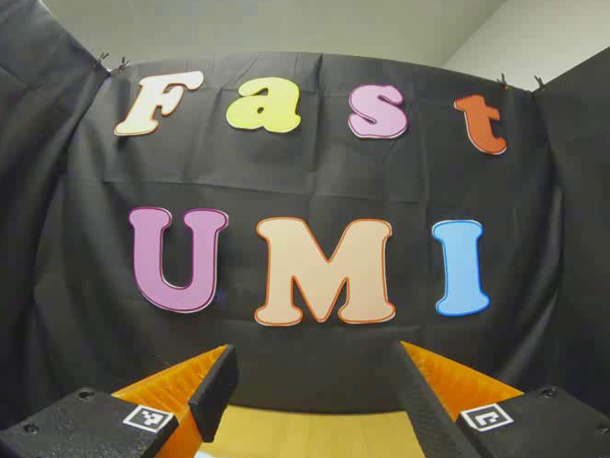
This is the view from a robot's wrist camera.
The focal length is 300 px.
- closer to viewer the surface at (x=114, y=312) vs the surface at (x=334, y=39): The surface at (x=114, y=312)
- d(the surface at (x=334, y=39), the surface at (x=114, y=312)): 2648 mm
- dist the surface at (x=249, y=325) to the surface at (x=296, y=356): 143 mm
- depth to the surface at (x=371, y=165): 746 mm
